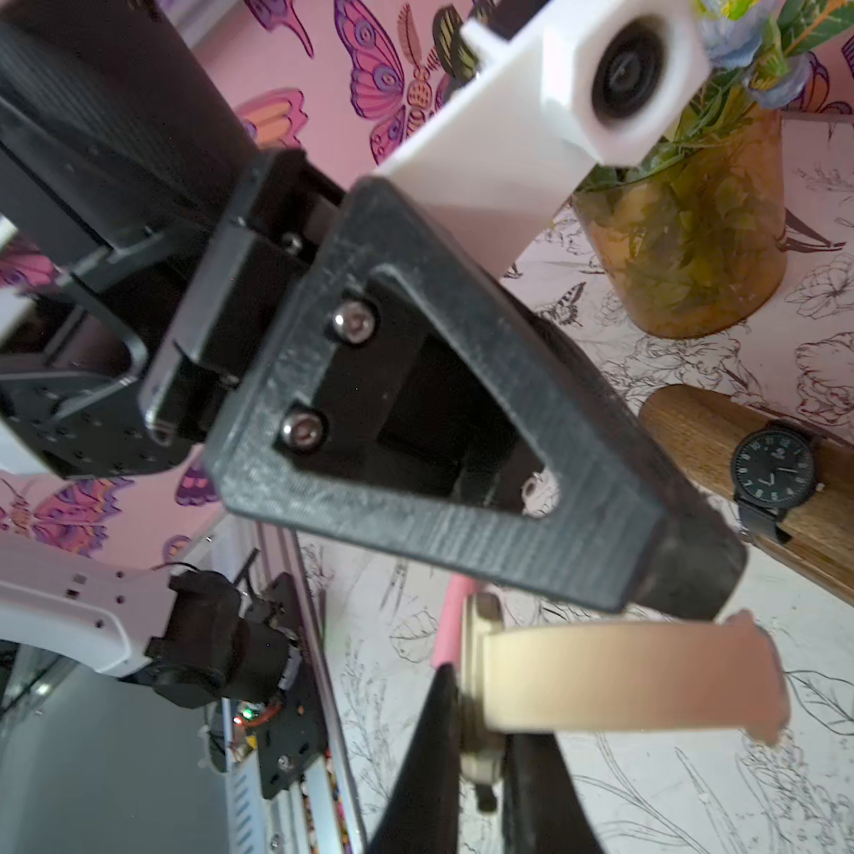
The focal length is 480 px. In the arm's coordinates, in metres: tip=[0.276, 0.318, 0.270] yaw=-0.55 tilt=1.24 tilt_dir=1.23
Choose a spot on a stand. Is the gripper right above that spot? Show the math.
Stand: at (842, 510)
Spot straight below the gripper: (728, 807)
Error right in the image: about 0.098 m
Error up in the image: about 0.098 m
Image right, in the arm's axes = (cos(yaw), sin(yaw)) = (cos(-0.55), sin(-0.55)) = (0.853, -0.523)
Image up, in the arm's axes = (-sin(yaw), cos(yaw)) = (0.523, 0.853)
Move = error right * image right + error up * image up = 0.098 * (0.853, -0.523) + 0.098 * (0.523, 0.853) = (0.135, 0.032) m
New position = tip + move = (0.276, 0.318) + (0.135, 0.032) = (0.411, 0.350) m
Length of the move = sqrt(0.135^2 + 0.032^2) = 0.139 m
Lined up (within 0.02 m)? 0.139 >= 0.02, so no
